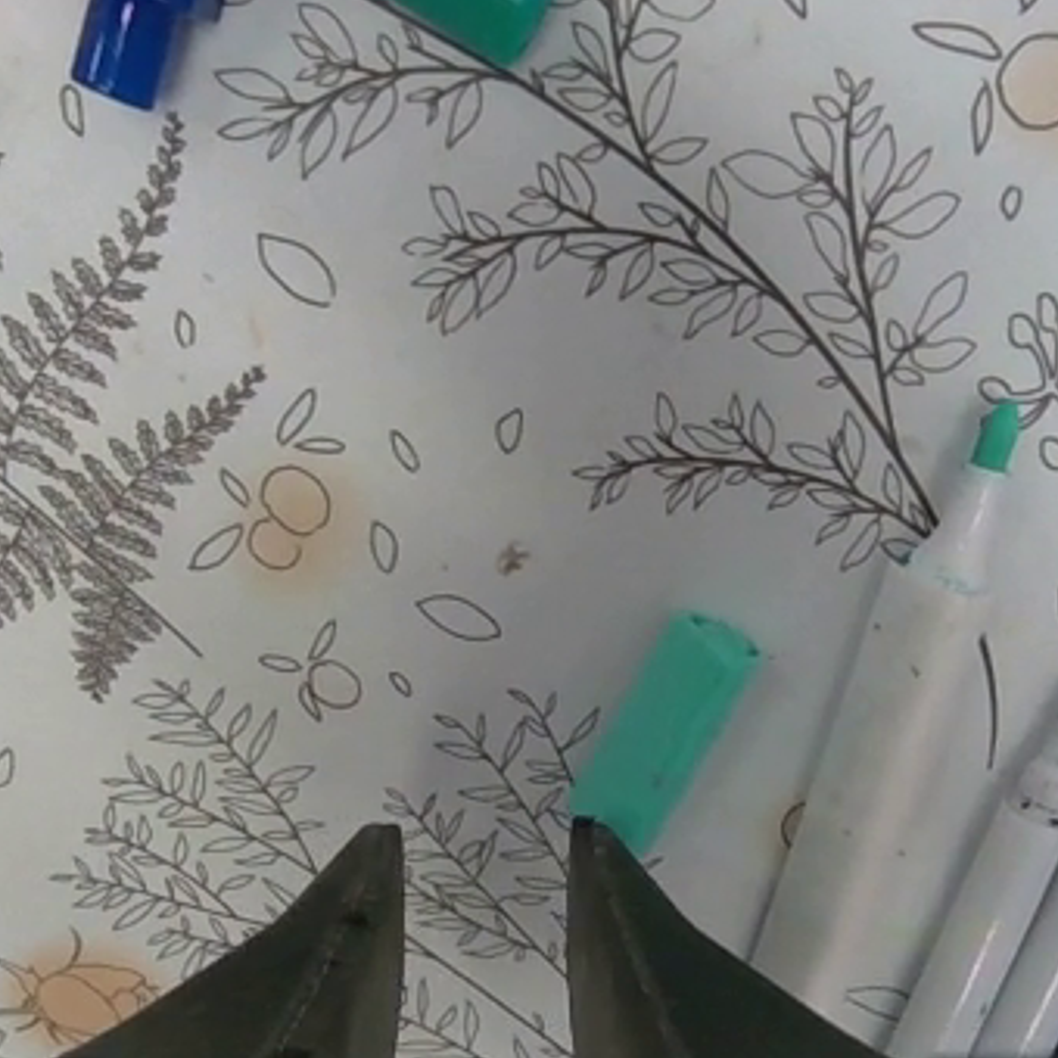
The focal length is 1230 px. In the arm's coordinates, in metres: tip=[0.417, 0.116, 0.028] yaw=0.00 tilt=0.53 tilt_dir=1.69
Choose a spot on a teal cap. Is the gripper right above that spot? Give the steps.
Teal cap: pixel (670, 717)
Going straight down, the gripper lands at: (493, 802)
Error right in the image: about 0.022 m
Error up in the image: about 0.016 m
Image right, in the arm's axes = (cos(yaw), sin(yaw)) = (cos(0.00), sin(0.00)) = (1.000, 0.000)
Image up, in the arm's axes = (-sin(yaw), cos(yaw)) = (0.000, 1.000)
Move = error right * image right + error up * image up = 0.022 * (1.000, 0.000) + 0.016 * (0.000, 1.000) = (0.022, 0.016) m
New position = tip + move = (0.417, 0.116) + (0.022, 0.016) = (0.439, 0.132) m
Length of the move = sqrt(0.022^2 + 0.016^2) = 0.027 m
Lined up (within 0.02 m)? 0.027 >= 0.02, so no
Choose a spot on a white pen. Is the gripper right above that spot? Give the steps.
White pen: pixel (1031, 832)
Going straight down, the gripper lands at: (493, 802)
Error right in the image: about 0.068 m
Error up in the image: about 0.001 m
Image right, in the arm's axes = (cos(yaw), sin(yaw)) = (cos(0.00), sin(0.00)) = (1.000, 0.000)
Image up, in the arm's axes = (-sin(yaw), cos(yaw)) = (0.000, 1.000)
Move = error right * image right + error up * image up = 0.068 * (1.000, 0.000) + 0.001 * (0.000, 1.000) = (0.068, 0.001) m
New position = tip + move = (0.417, 0.116) + (0.068, 0.001) = (0.485, 0.117) m
Length of the move = sqrt(0.068^2 + 0.001^2) = 0.068 m
Lined up (within 0.02 m)? 0.068 >= 0.02, so no
